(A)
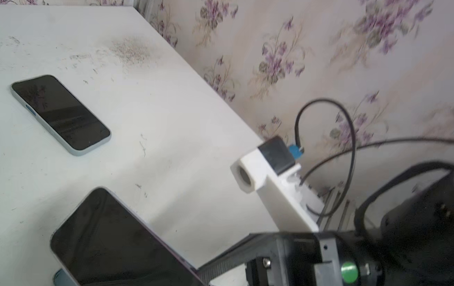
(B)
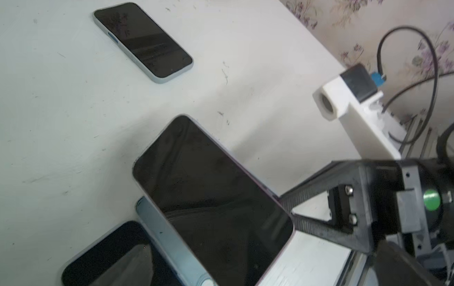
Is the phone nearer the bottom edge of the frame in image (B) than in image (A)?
no
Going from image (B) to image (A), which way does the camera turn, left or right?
right
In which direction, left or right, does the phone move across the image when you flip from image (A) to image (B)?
right
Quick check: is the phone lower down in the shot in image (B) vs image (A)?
no
